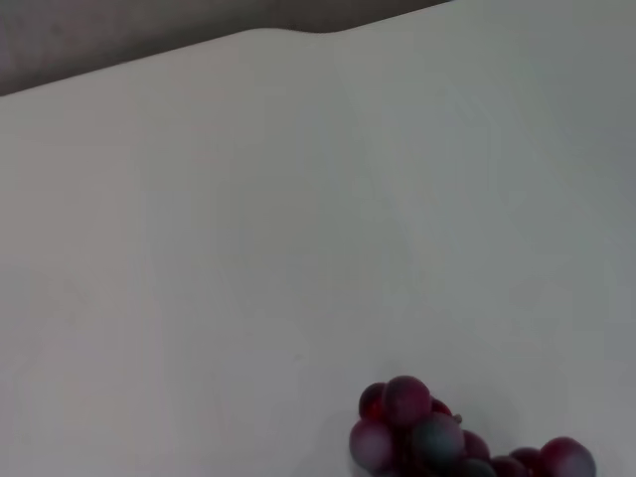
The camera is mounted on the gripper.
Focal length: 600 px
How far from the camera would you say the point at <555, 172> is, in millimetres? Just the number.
290
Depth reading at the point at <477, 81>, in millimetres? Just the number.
323
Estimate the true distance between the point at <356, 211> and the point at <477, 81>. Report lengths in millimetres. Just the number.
104
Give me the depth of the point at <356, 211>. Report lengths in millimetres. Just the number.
286
